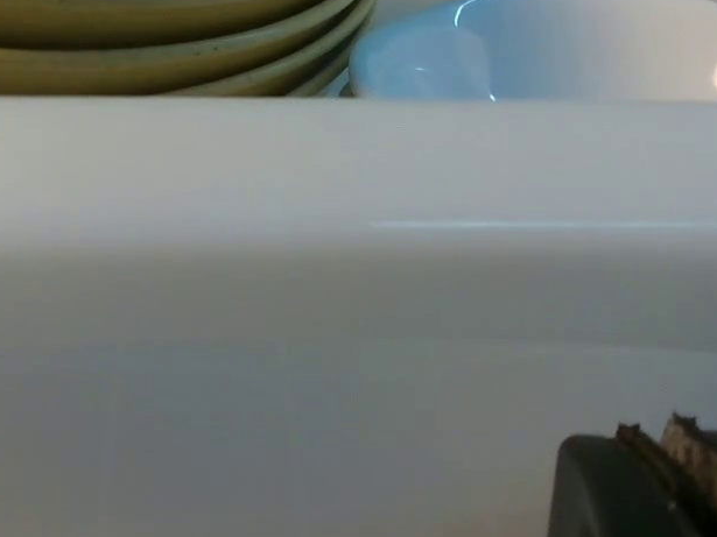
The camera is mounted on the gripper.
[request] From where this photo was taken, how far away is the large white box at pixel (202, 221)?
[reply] 12.2 cm from the camera.
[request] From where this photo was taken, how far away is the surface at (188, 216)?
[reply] 12.3 cm from the camera.
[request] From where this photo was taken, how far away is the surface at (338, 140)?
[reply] 13.5 cm from the camera.
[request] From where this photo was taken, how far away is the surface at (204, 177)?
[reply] 12.7 cm from the camera.
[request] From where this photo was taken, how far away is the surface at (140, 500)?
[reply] 19.5 cm from the camera.
